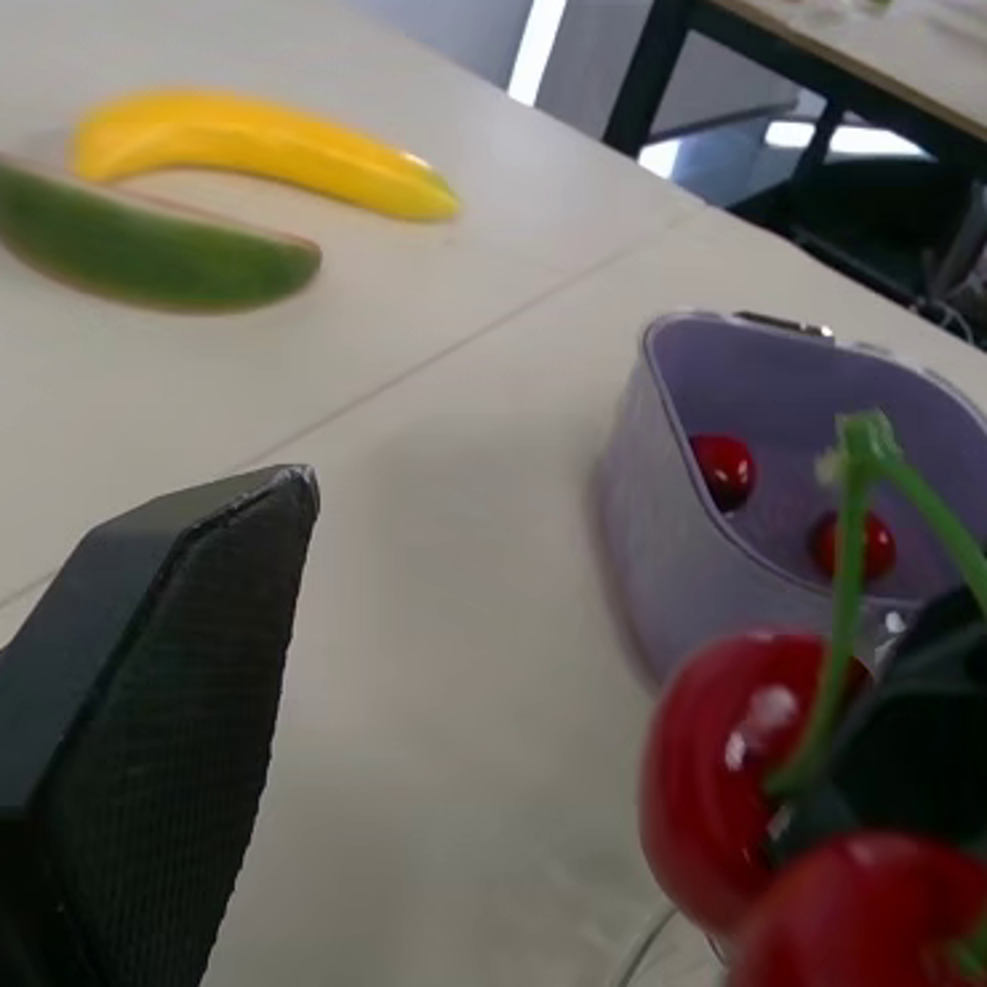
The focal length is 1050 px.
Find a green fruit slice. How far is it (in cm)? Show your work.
Position in the image: (110, 241)
Edges: (122, 298), (150, 197)
Size in pixels = sqrt((150 - 122)^2 + (298 - 197)^2) = 105 px
Actual size ≈ 4.2 cm
Distance from the camera = focal length * actual size / size in pixels = 1050 * 4.2 / 105 = 42.0 cm
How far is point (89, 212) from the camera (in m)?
0.396
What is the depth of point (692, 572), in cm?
31.0
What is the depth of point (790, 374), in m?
0.424
